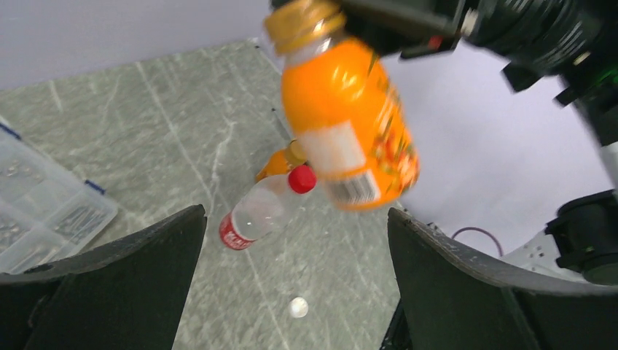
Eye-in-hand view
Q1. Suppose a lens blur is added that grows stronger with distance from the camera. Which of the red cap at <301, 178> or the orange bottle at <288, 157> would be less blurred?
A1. The red cap

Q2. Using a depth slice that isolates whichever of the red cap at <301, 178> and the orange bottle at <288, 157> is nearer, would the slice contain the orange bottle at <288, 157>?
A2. No

